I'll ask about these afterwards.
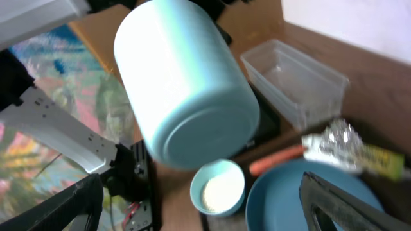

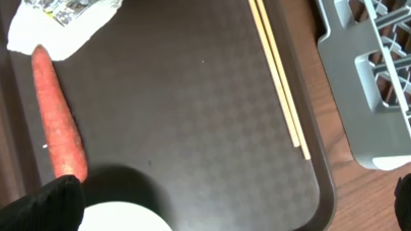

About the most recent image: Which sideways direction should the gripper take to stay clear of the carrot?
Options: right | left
right

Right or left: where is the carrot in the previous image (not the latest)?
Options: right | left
right

